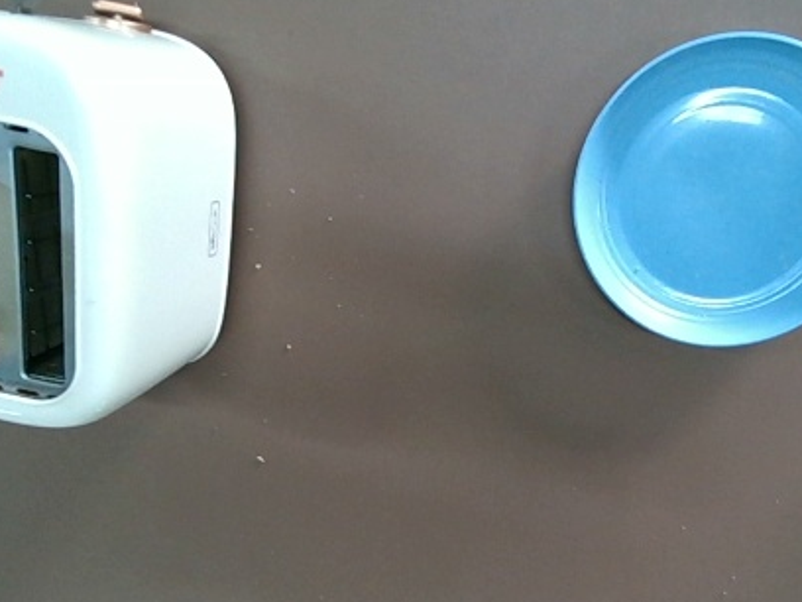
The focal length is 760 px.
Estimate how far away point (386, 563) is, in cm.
63.8
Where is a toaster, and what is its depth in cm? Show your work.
Pixel: (95, 122)
Endpoints: (53, 19), (75, 423)
Span in pixels = √((75 - 53)² + (423 - 19)²) = 405 px
Actual span ≈ 21.5 cm
Depth = focal length × actual span / span in pixels = 760 × 21.5 / 405 = 40.3 cm
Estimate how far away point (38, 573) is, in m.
0.683
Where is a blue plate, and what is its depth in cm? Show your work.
Pixel: (732, 185)
Endpoints: (733, 34), (733, 345)
Span in pixels = 345 - 34 = 311 px
Actual span ≈ 19.6 cm
Depth = focal length × actual span / span in pixels = 760 × 19.6 / 311 = 47.9 cm
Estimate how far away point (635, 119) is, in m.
0.488
